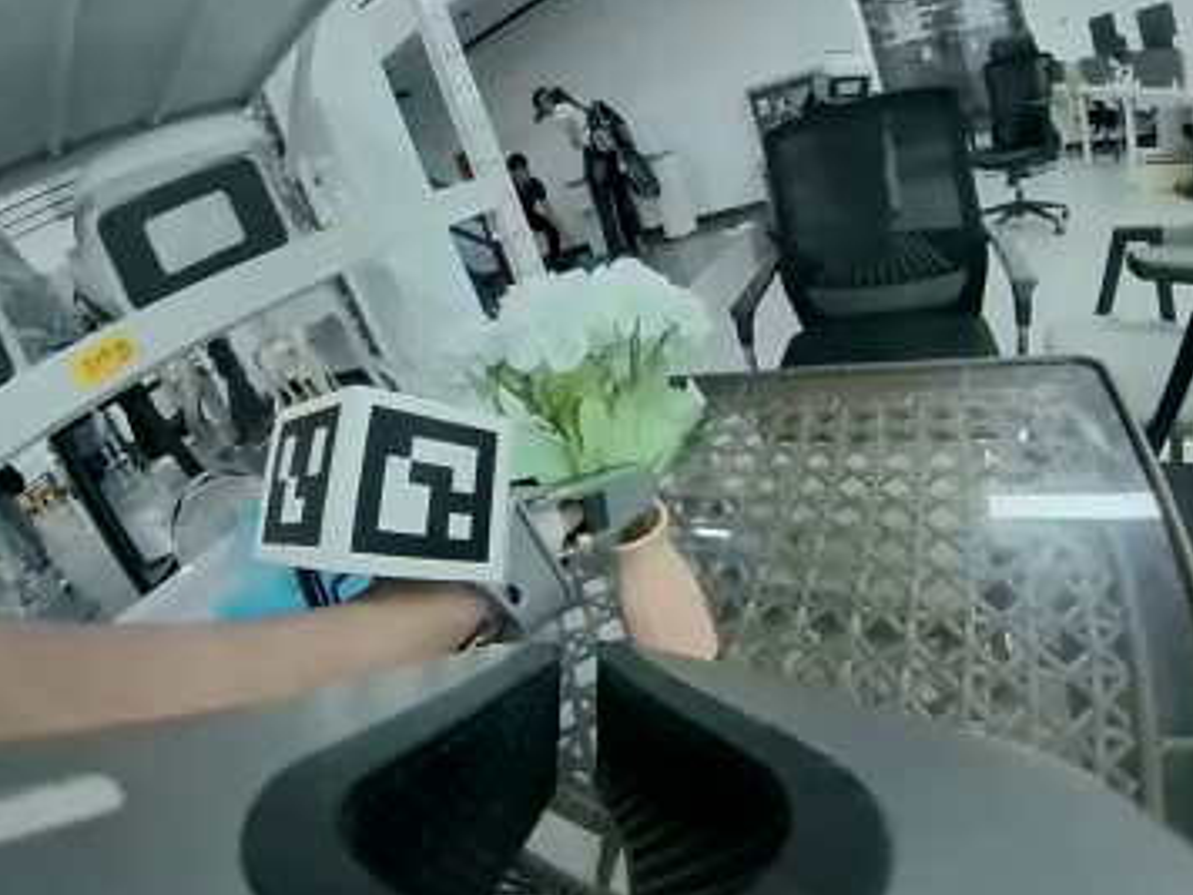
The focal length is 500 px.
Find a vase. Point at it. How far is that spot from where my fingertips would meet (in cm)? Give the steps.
Where the fingertips would meet: pixel (553, 640), depth ≈ 10.7 cm
Vase: pixel (668, 618), depth ≈ 31.0 cm
Ahead = object depth - fingertip depth = 31.0 - 10.7 = 20.3 cm
Right of the fingertips ≈ 6.1 cm
Down from the fingertips ≈ 8.7 cm
Distance = sqrt(ahead^2 + right^2 + down^2) = sqrt(20.3^2 + 6.1^2 + 8.7^2) = 22.9 cm
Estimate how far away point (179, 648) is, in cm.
14.7
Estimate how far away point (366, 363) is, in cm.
116.2
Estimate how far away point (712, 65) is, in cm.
351.0
